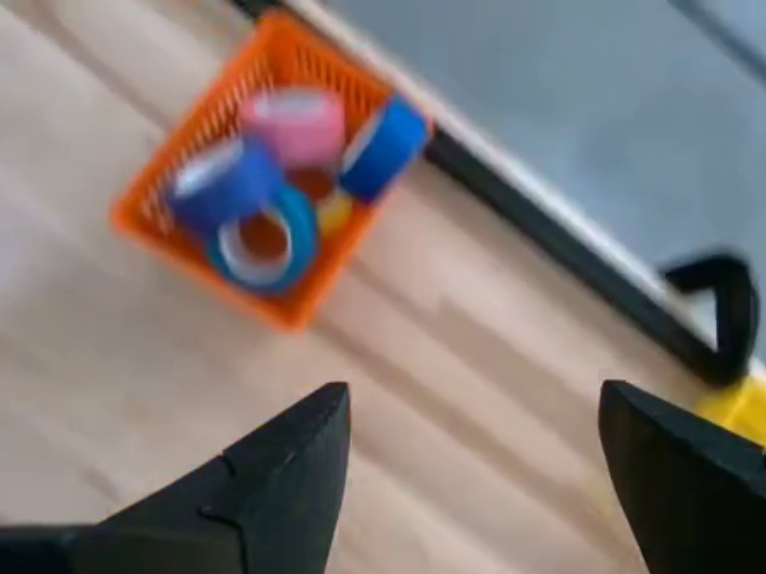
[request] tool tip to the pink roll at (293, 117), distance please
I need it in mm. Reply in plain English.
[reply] Right now, the pink roll at (293, 117) is 252 mm from the gripper tips.
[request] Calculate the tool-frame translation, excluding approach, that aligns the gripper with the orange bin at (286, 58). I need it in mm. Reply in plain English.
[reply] In the gripper's own frame, pointing the fingers straight at the orange bin at (286, 58) calls for a shift of 98 mm to the left and 80 mm up.
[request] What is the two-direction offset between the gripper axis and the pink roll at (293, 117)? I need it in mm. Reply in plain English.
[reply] In the gripper's frame, pointing the fingers straight at the pink roll at (293, 117) calls for a shift of 88 mm to the left and 48 mm up.
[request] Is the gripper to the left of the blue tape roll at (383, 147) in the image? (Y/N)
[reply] N
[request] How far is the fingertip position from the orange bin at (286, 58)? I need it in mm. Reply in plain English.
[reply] The orange bin at (286, 58) lies roughly 294 mm from the fingertips.
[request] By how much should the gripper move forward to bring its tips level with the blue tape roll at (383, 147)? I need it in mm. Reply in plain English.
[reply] In the gripper's forward direction, the gap from the tips to the blue tape roll at (383, 147) measures 203 mm.
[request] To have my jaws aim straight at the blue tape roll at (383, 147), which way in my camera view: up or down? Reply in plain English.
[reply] Pointing the TCP at the blue tape roll at (383, 147) means moving it in the image up.
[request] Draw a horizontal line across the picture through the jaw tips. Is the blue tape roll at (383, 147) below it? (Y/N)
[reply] N.
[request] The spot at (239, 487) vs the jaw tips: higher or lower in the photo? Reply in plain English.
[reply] The spot at (239, 487) is lower in the photo.
